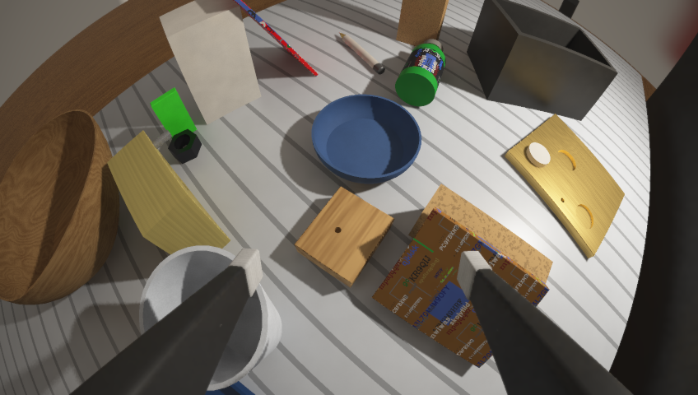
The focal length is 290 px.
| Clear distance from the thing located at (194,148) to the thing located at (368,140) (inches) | 5 inches |
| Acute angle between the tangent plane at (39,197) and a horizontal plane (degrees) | 61° |
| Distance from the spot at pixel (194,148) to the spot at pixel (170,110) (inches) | 2 inches |
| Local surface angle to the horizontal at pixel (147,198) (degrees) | 0° |
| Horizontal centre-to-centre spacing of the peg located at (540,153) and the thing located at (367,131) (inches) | 8 inches |
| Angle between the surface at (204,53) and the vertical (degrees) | 0° |
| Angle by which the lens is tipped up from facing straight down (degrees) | 28° |
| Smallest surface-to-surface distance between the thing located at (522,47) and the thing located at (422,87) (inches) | 2 inches |
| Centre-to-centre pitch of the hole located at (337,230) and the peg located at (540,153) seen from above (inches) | 10 inches |
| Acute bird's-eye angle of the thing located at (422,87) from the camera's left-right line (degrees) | 67° |
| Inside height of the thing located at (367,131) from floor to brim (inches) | 1 inch |
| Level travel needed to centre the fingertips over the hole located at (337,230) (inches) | 2 inches |
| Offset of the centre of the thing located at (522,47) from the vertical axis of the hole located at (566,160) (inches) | 6 inches |
